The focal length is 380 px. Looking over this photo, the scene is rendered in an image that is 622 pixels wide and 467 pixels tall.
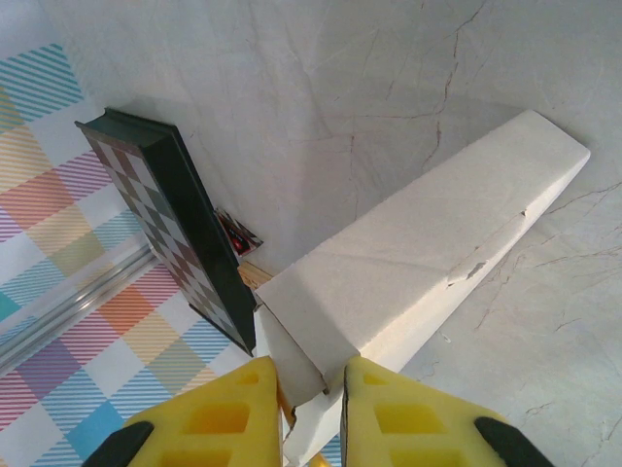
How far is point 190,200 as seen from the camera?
41.5 cm

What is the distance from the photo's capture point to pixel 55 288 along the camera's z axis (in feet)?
2.482

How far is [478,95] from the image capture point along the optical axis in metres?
0.156

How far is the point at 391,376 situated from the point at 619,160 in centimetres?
12.3

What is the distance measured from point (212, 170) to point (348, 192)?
177 millimetres

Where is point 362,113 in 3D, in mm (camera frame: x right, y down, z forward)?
(30, -65, 204)

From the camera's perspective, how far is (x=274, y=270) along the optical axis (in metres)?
0.423

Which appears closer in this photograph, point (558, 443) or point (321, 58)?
point (321, 58)

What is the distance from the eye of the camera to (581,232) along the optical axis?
6.30 inches

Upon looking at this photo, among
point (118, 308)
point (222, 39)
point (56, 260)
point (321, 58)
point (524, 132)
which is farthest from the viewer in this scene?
point (118, 308)

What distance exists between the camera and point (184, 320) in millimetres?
846

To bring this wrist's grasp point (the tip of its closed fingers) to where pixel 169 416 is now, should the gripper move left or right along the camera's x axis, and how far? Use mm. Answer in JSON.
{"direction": "left", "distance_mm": 25}

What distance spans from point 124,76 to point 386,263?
1.273ft

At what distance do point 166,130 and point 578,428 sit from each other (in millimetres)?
407

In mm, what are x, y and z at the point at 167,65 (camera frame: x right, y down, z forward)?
(-116, -141, 316)

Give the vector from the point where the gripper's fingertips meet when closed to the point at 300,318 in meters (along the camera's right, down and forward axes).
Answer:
(-0.003, -0.014, 0.005)

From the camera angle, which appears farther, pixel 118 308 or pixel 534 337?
pixel 118 308

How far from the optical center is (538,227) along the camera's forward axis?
17.2 cm

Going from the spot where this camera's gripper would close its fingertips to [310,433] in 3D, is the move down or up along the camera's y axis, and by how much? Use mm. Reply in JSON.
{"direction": "down", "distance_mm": 19}

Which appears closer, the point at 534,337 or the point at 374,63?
the point at 374,63

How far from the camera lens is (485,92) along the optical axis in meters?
0.153

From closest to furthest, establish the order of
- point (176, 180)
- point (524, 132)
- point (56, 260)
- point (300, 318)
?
point (300, 318)
point (524, 132)
point (176, 180)
point (56, 260)

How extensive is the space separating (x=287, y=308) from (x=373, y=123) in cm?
13.6

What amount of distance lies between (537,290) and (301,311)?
153 mm

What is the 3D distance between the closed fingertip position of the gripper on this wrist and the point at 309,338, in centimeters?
1.0

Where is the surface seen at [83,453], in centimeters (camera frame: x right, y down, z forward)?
(-40.7, 39.9, 68.9)

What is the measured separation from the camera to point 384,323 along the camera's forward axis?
3.81 inches
